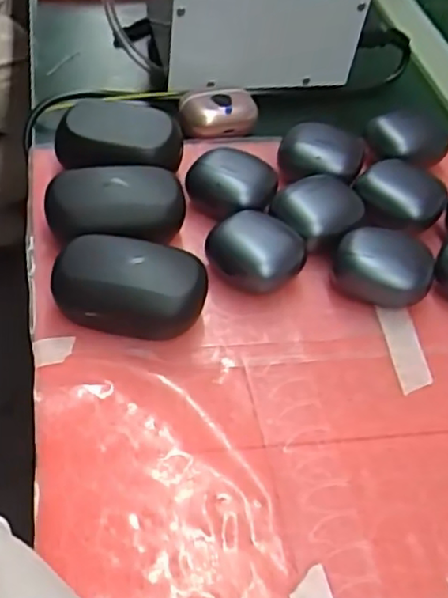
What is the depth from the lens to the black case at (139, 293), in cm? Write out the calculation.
Edges: (51, 272), (204, 303)
Real span across the line of sight: about 8.9 cm
Span in pixels = sqrt((204 - 51)^2 + (303 - 272)^2) = 156 px
Focal length: about 630 px
Distance = focal length * real span / span in pixels = 630 * 8.9 / 156 = 35.9 cm
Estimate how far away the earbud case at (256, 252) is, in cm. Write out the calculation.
Edges: (222, 221), (289, 281)
Real span across the line of sight: about 5.7 cm
Span in pixels = sqrt((289 - 222)^2 + (281 - 221)^2) = 90 px
Distance = focal length * real span / span in pixels = 630 * 5.7 / 90 = 39.9 cm
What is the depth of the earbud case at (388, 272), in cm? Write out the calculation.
Edges: (331, 267), (434, 267)
Real span across the line of sight: about 6.3 cm
Span in pixels = 434 - 331 = 103 px
Distance = focal length * real span / span in pixels = 630 * 6.3 / 103 = 38.5 cm
